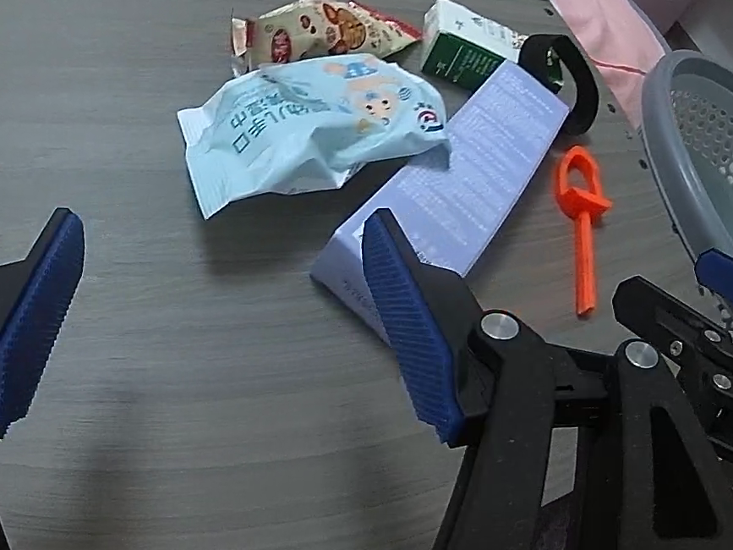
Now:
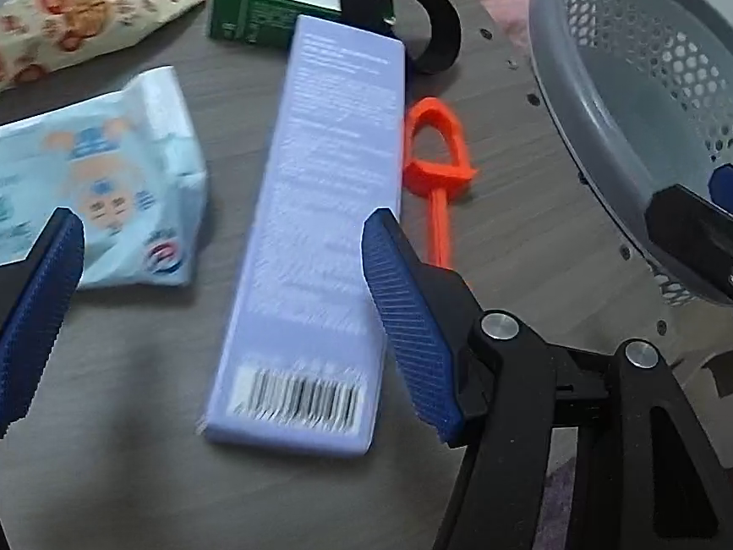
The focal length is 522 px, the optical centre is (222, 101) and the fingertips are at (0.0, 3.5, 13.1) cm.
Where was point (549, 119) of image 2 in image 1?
[653, 181]
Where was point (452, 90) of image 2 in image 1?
[589, 145]
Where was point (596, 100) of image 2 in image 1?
[693, 173]
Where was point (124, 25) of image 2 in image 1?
[372, 46]
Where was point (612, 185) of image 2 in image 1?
[698, 239]
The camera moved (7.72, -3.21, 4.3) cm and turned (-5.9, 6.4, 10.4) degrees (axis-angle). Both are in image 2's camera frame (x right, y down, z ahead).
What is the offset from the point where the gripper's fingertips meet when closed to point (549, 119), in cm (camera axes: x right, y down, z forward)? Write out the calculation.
Match in image 1: (653, 181)
Lens distortion: large, but it has little effect on this depth
With the camera's turn undone = (653, 181) rotated by (5.9, -6.4, -10.4) degrees = (564, 55)
Shift in y = 55 − 119 = -64 px
Pixels from centre = 55 − 101 = -46 px
Depth = (focal length × move down − pixels from centre × move ahead) ÷ shift = (522 × (-3.21) − (-46) × 4.3) ÷ (-64) = (-1675.62 − (-197.8)) ÷ (-64) = -1477.82 ÷ (-64) = 23.1 cm
Right of the camera ≈ 16.9 cm
Down from the camera ≈ 1.0 cm
Offset = (right, down, depth) − fingertips = (16.9, 1.0, 23.1) − (0.0, 3.5, 13.1) = (16.9, -2.5, 10.0) cm
Between the fingers? no
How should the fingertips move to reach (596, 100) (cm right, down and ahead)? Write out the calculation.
Match in image 1: (693, 173)
Lens distortion: too large to triangulate
Estimated depth ≈ 20.4 cm
Right of the camera ≈ 18.0 cm
Down from the camera ≈ 0.0 cm
Offset = (right, down, depth) − fingertips = (18.0, 0.0, 20.4) − (0.0, 3.5, 13.1) = (18.0, -3.5, 7.3) cm
Between the fingers? no
